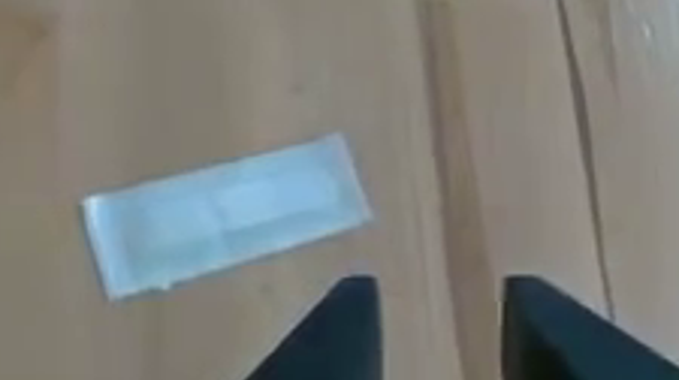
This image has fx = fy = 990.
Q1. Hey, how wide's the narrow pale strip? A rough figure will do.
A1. 22 millimeters

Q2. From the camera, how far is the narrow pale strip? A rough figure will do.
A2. 215 millimeters

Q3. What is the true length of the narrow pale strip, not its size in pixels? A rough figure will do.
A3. 62 millimeters

